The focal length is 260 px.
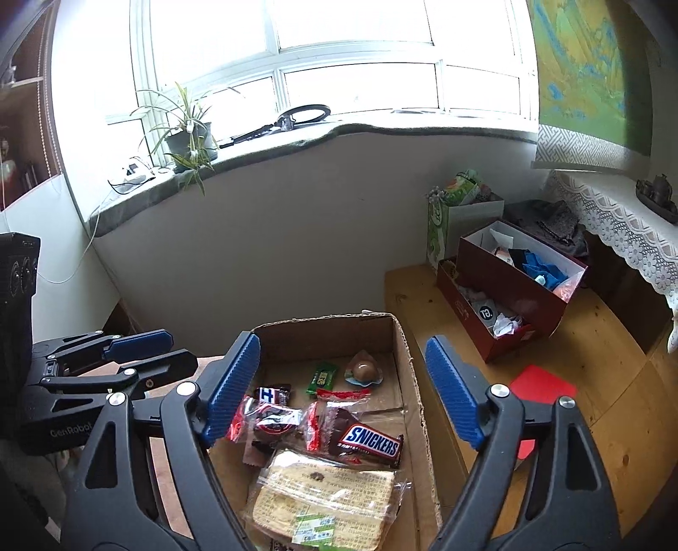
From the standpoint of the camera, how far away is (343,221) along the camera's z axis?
69.7 cm

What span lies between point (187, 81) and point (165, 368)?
1.474 m

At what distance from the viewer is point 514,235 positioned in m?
0.570

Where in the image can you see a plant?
(187, 136)

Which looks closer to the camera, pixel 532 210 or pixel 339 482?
pixel 339 482

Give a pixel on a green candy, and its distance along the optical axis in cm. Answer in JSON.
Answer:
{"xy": [323, 377], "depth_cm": 26.6}

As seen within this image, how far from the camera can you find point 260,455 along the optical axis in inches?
7.77

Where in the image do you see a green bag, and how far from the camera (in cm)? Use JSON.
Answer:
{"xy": [445, 221], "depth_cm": 63.0}

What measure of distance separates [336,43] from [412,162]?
937 mm

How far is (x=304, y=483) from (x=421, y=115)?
1.234 metres

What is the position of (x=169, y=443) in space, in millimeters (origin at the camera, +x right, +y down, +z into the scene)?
(-45, 46, 46)

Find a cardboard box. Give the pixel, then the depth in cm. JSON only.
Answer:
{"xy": [404, 353], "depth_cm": 22.4}

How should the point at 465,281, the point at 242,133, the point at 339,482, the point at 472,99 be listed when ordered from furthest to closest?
the point at 472,99 > the point at 242,133 > the point at 465,281 > the point at 339,482

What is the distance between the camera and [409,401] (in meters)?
0.200

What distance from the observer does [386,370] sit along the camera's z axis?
10.45 inches

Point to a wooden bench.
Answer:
(593, 382)

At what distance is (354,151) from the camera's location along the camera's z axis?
596 mm

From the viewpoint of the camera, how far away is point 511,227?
583mm

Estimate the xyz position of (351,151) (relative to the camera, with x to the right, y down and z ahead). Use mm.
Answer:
(26, -283, 595)

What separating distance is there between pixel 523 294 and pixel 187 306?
951mm

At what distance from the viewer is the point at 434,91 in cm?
115.8

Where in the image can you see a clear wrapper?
(365, 371)
